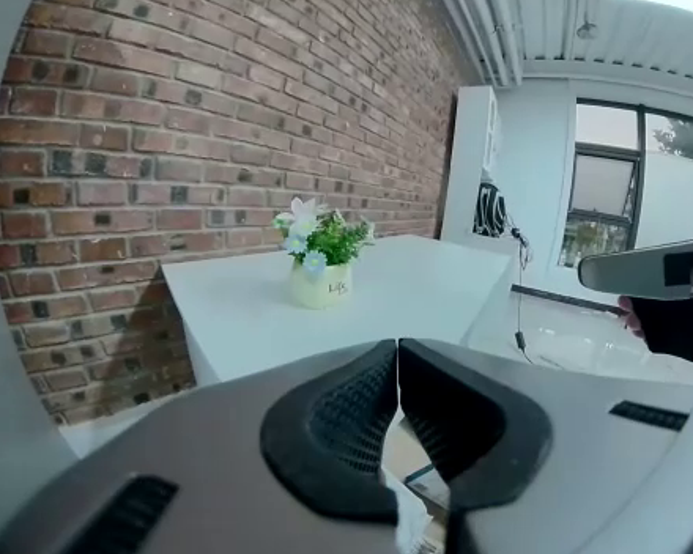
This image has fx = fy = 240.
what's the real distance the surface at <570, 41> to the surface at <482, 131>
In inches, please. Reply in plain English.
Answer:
approx 67.5 inches
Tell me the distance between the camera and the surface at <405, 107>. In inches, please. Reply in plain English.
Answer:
The depth is 39.6 inches.
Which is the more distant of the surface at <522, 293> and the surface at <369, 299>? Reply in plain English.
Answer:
The surface at <522, 293> is deeper.
